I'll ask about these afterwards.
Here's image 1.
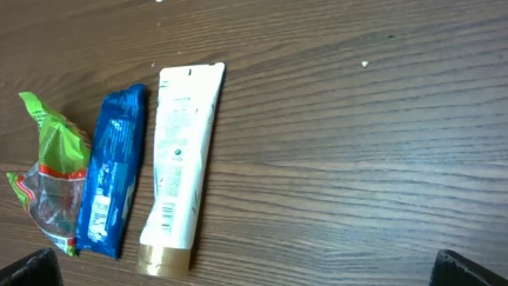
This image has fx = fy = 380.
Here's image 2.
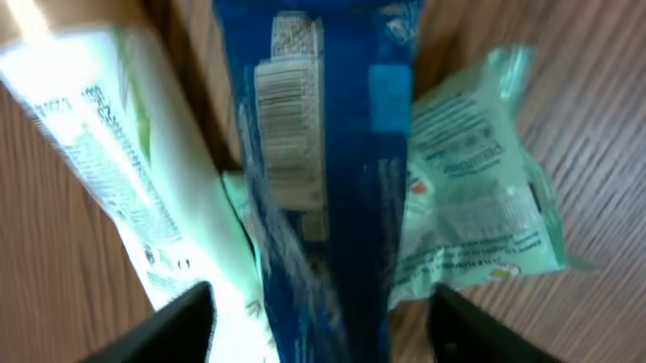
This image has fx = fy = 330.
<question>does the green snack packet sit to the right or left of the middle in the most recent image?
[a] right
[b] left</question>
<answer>a</answer>
